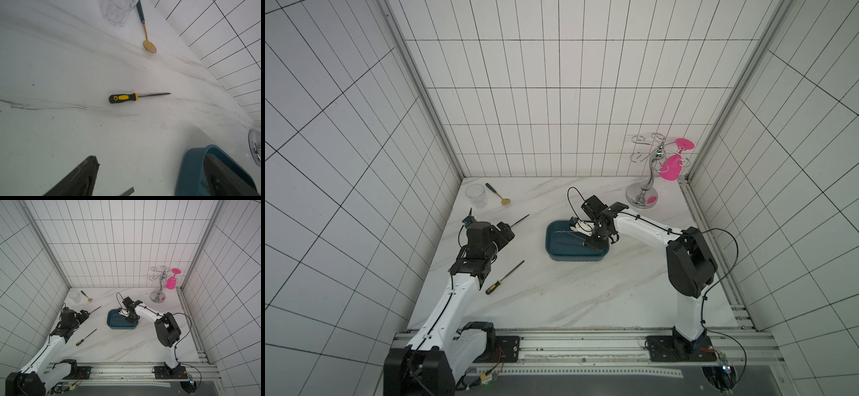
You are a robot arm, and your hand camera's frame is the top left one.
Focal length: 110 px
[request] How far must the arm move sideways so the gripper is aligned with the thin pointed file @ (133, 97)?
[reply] 2.7 centimeters left.
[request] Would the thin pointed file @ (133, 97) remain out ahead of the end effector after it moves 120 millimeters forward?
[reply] Yes.
